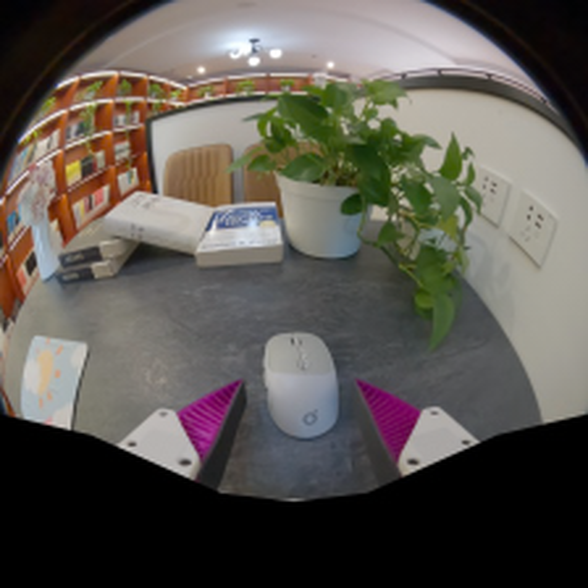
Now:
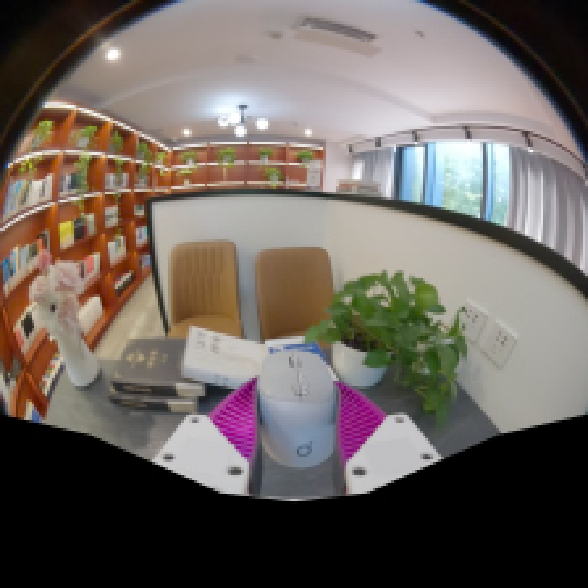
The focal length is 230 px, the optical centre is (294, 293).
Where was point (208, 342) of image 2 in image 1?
[144, 201]
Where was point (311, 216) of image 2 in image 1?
hidden
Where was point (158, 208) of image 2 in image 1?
[157, 125]
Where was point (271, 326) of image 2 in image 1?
hidden
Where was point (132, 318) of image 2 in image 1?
hidden
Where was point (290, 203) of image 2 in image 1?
hidden
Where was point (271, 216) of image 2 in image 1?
hidden
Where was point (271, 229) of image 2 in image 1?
hidden
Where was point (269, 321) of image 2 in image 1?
hidden
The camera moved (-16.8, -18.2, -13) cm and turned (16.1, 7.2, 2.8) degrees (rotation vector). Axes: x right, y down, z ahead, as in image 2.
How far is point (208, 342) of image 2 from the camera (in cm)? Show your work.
In image 1: (144, 201)
Lens distortion: too large to triangulate
Estimated depth ≈ 50.0 cm
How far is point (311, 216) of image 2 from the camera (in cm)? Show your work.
In image 1: hidden, so can't triangulate
Estimated depth ≈ 140.8 cm
